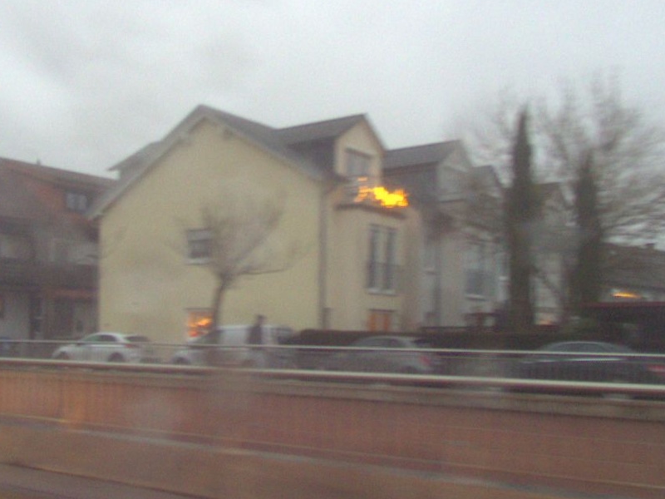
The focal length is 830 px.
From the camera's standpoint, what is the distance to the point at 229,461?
16466mm

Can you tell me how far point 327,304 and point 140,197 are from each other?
29.5 feet

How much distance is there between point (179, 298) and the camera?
30.4m

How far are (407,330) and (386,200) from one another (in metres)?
6.02

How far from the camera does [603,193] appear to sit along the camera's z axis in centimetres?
2614

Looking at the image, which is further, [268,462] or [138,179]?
[138,179]

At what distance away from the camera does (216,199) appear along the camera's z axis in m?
29.9

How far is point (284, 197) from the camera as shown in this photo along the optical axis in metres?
28.5

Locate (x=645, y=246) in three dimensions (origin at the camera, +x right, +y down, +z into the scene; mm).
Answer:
(9104, -15, 26411)

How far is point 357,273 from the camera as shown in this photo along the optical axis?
92.5 feet

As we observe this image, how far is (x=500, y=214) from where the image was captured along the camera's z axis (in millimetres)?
29562

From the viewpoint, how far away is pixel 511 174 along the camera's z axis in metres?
28.7

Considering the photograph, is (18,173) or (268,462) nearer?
(268,462)

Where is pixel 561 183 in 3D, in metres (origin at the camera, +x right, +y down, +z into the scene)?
(7.72, -2.15, 30.40)

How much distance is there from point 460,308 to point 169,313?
11.0m

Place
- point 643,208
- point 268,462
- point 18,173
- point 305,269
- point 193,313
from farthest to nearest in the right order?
1. point 18,173
2. point 193,313
3. point 305,269
4. point 643,208
5. point 268,462

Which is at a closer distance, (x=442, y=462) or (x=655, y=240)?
(x=442, y=462)

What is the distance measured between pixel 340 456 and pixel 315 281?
496 inches

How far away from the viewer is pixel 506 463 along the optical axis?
1390cm

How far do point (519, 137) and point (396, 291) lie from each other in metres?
6.69

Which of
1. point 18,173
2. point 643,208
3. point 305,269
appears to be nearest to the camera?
point 643,208

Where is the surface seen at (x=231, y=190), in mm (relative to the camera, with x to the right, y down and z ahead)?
(-3628, -2028, 29633)

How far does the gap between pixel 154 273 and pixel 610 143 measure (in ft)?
52.7
